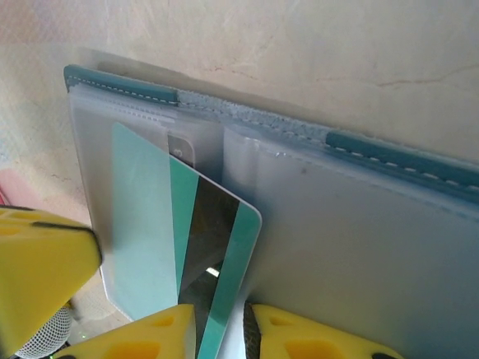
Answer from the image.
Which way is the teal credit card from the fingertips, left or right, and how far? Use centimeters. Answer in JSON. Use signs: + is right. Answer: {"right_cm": -1.0}
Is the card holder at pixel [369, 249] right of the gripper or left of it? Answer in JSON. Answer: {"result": "right"}
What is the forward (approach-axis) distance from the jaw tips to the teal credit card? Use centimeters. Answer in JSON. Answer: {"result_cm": 0.9}
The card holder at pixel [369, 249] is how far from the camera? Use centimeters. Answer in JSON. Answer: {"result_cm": 6.2}
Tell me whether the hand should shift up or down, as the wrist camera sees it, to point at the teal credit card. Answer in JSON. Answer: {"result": "up"}
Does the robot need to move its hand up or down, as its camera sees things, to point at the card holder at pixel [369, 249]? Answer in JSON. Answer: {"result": "up"}
